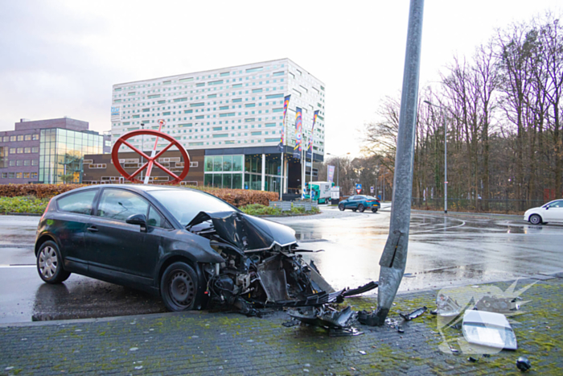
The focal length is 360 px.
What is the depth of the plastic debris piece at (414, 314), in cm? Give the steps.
Endpoints: (400, 316), (427, 309)
Physical span ≈ 31.9 cm
Apparent span = √((427 - 400)² + (316 - 309)²) = 28 px
Distance from the camera = focal length × physical span / apparent span = 360 × 31.9 / 28 = 410.1 cm
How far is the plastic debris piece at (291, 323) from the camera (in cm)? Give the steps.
Endpoints: (282, 325), (298, 321)
Physical span ≈ 18.1 cm
Apparent span = √((298 - 282)² + (325 - 321)²) = 16 px
Distance from the camera = focal length × physical span / apparent span = 360 × 18.1 / 16 = 407.3 cm
